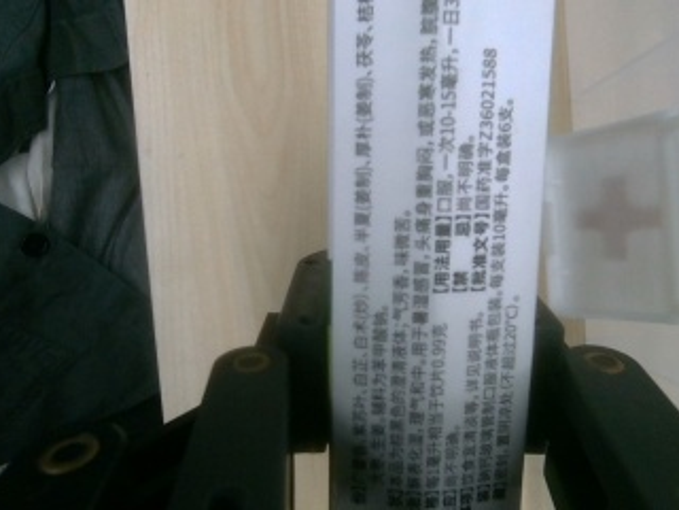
How far does the point at (71,45) sit from the point at (455,290)?
A: 66.2 cm
B: 8.8 cm
C: 17.2 cm
D: 33.7 cm
Answer: D
40 cm: is the point at (71,45) farther than that from the camera?
A: No
B: Yes
Answer: A
Estimate the extra distance from the camera to the point at (255,175) compared with the point at (603,260).
A: 1.7 cm
B: 3.2 cm
C: 0.8 cm
D: 6.3 cm
Answer: D
Which object lies further away from the lens, the point at (251,241) or the point at (455,290)?
A: the point at (455,290)
B: the point at (251,241)
Answer: B
Tell me if the point at (315,179) is beyond 49 cm from the camera.
A: No
B: Yes
Answer: A
